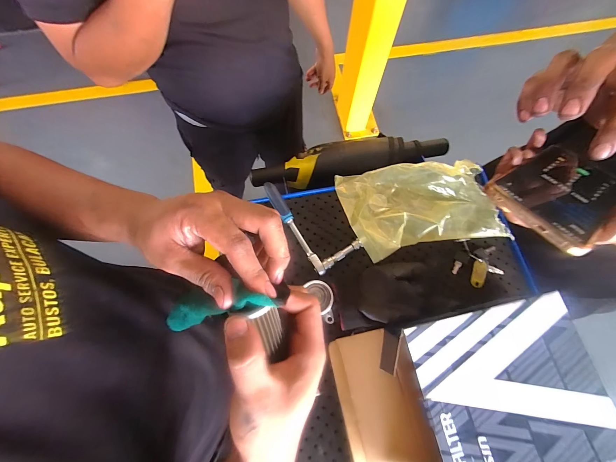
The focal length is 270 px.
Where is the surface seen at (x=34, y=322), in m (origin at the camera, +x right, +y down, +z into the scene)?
(-0.176, 0.059, 0.172)

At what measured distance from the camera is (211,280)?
7.56 inches

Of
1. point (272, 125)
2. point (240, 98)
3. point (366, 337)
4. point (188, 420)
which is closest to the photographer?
point (188, 420)

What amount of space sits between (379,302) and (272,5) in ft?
1.81

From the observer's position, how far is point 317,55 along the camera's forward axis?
2.607ft

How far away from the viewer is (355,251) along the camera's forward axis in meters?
0.46

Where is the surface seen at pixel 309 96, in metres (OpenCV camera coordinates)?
(0.010, -0.885, 1.750)

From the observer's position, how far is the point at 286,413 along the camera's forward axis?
0.19 metres

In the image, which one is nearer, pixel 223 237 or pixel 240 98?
pixel 223 237

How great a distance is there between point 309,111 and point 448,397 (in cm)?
183.6

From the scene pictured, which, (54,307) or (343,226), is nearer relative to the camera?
(54,307)

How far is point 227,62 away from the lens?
1.619 ft

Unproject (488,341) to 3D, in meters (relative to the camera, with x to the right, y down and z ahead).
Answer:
(0.235, 0.144, 0.348)

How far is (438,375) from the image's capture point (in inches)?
12.97

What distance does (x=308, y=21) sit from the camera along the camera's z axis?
702 mm

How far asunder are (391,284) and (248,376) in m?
0.31

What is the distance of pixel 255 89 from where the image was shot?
0.55m

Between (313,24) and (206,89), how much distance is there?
1.255 feet

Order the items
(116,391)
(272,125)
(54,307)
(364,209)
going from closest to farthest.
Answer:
(54,307)
(116,391)
(364,209)
(272,125)

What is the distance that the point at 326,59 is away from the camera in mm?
797

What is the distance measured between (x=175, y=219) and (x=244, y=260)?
60 millimetres

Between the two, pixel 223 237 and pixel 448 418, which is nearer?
pixel 223 237

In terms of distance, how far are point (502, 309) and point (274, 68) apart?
583 mm
